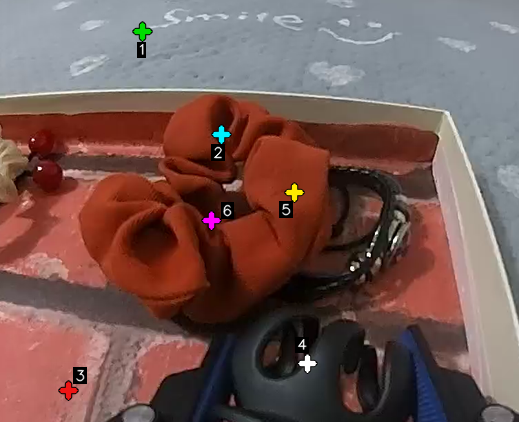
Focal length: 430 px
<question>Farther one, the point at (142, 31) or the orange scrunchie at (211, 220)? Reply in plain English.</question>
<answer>Of the point at (142, 31) and the orange scrunchie at (211, 220), the one with the larger depth is the point at (142, 31).</answer>
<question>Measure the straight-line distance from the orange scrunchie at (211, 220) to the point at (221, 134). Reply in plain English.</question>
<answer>From the orange scrunchie at (211, 220) to the point at (221, 134) it is 39 millimeters.</answer>
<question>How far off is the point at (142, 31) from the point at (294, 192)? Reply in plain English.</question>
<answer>The direct distance between the point at (294, 192) and the point at (142, 31) works out to 322 millimeters.</answer>
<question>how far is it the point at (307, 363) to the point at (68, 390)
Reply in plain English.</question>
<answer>The 3D distance between the point at (307, 363) and the point at (68, 390) comes to 88 millimeters.</answer>
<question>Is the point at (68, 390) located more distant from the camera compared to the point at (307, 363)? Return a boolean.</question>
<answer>True</answer>
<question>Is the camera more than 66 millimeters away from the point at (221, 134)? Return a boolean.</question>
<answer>True</answer>
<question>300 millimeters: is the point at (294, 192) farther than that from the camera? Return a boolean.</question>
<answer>False</answer>
